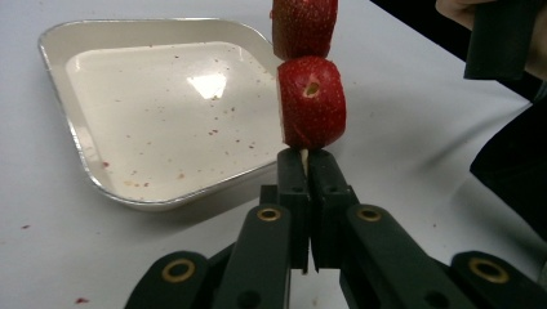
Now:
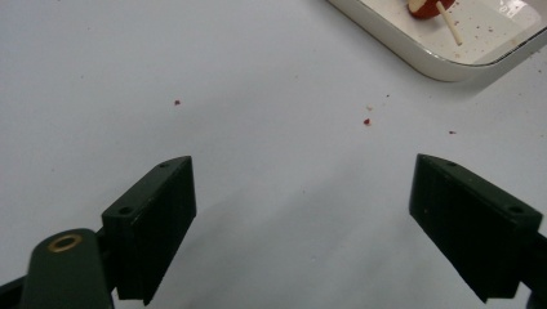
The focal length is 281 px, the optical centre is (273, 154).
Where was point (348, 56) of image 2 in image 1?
[24, 158]
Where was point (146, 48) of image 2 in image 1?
out of view
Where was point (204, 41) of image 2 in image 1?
out of view
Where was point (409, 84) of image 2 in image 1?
[83, 210]
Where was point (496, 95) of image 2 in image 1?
[203, 238]
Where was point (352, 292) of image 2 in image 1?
out of view
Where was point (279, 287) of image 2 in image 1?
out of view
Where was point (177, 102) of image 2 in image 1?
out of view
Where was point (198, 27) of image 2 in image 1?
out of view
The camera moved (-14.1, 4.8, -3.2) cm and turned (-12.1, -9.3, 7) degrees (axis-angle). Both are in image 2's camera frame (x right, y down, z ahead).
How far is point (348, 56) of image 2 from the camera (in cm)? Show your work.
Same point in image 1: (24, 158)
Lens distortion: small
Corrected for the turn = (24, 158) rotated by (12.1, 9.3, -7) degrees = (93, 126)
Parallax in x = 93 - 348 = -255 px
Pixels from centre = 93 - 273 = -180 px
Depth = (focal length * move right - pixels from centre * move ahead) / parallax = (281 * (-14.1) - (-180) * (-3.2)) / (-255) = (-3962.1 - 576) / (-255) = -4538.1 / (-255) = 17.8 cm
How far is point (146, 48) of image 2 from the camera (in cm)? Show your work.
Same point in image 1: out of view, so can't triangulate
Depth ≈ 16.8 cm
